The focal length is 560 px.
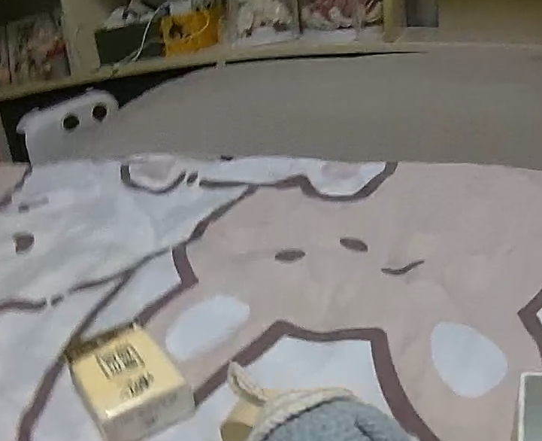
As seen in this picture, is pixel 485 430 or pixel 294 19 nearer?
pixel 485 430

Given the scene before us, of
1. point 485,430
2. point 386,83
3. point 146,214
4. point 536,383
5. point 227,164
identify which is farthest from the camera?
point 386,83

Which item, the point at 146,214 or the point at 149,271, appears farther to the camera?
the point at 146,214

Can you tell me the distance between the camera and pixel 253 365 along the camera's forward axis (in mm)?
320

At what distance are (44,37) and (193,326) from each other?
3.966 feet

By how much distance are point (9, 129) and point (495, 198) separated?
131.8 centimetres

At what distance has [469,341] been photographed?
12.23 inches

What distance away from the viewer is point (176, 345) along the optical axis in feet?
1.128

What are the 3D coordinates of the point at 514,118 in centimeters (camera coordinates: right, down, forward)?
(32.0, -14.7, 69.5)

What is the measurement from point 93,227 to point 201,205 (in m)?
0.107

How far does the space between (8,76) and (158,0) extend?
0.472 meters

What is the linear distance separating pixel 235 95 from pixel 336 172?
393 millimetres

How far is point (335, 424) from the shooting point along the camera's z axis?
12.0cm

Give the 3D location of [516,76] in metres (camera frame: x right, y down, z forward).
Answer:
(0.387, -0.247, 0.828)

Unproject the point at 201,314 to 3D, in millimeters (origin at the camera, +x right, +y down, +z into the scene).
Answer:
(-47, 61, 369)

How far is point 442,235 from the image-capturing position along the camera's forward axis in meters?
0.417

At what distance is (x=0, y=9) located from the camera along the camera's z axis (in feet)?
4.570

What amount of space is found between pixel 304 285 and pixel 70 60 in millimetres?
1058

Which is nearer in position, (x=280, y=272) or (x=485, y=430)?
(x=485, y=430)

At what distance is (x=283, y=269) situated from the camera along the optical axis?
406 millimetres

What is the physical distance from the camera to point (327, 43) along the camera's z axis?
3.436ft

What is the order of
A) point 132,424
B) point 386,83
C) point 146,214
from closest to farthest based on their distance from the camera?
point 132,424 → point 146,214 → point 386,83

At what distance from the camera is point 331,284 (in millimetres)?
385
